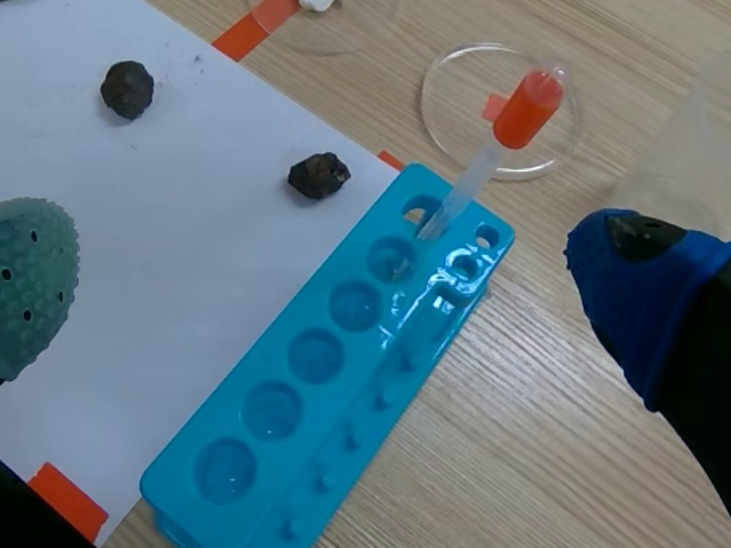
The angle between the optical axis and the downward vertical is 22 deg.
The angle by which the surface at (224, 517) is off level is 5 deg.
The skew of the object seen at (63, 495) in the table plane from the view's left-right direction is 37 deg.
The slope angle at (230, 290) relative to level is 1 deg.
